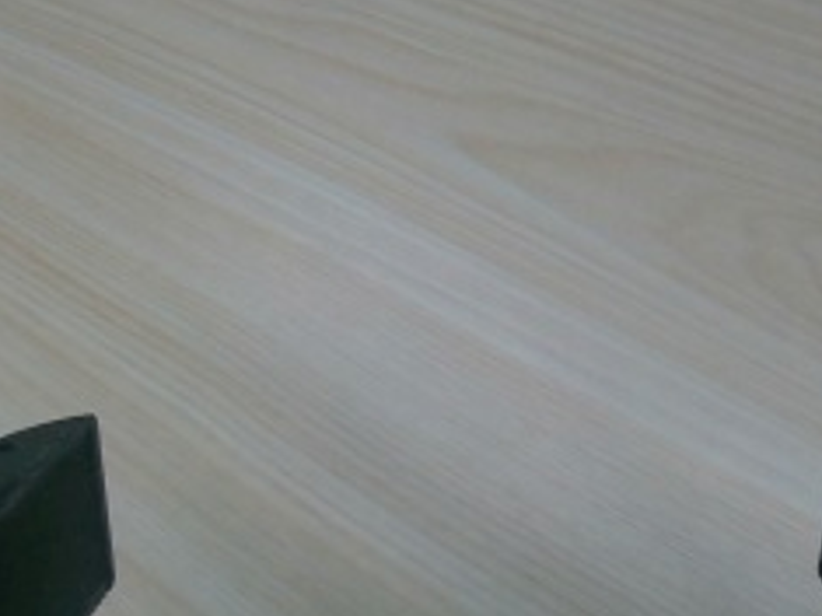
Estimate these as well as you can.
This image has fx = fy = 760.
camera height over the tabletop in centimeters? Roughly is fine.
14 centimetres
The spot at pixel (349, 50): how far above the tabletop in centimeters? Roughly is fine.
0 centimetres
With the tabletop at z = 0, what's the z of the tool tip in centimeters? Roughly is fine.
4 centimetres
